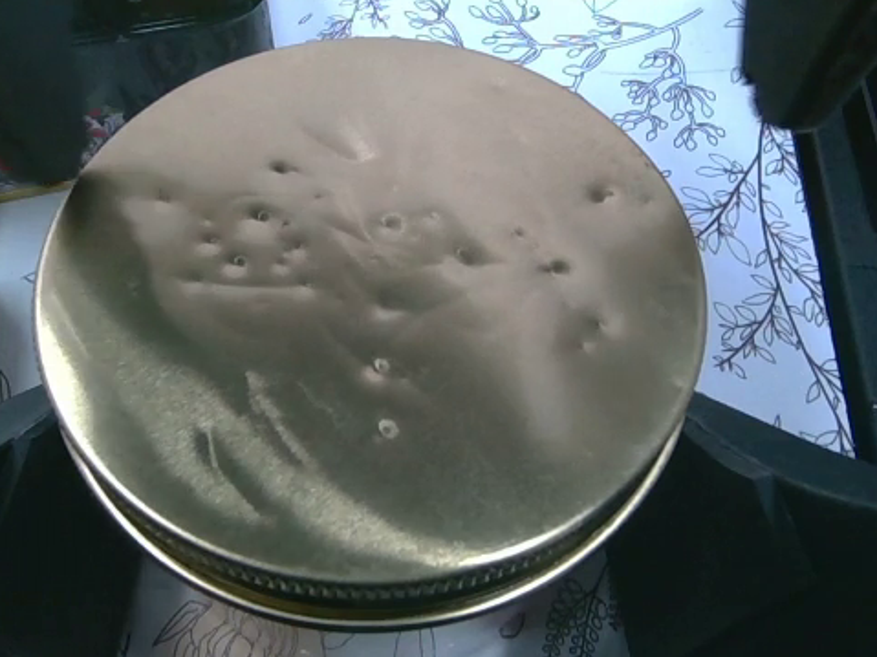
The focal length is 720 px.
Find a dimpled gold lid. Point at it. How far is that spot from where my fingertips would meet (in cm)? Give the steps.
Where the fingertips would meet: pixel (372, 348), depth ≈ 14.9 cm
Dimpled gold lid: pixel (370, 308), depth ≈ 8.3 cm
Forward = object depth - fingertip depth = 8.3 - 14.9 = -6.6 cm
Right of the fingertips ≈ 0.0 cm
Down from the fingertips ≈ -1.3 cm
Distance = √(forward² + right² + down²) = √((-6.6)² + 0.0² + (-1.3)²) = 6.7 cm
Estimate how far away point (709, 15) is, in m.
0.222
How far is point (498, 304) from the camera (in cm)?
8.4
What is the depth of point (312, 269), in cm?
8.6
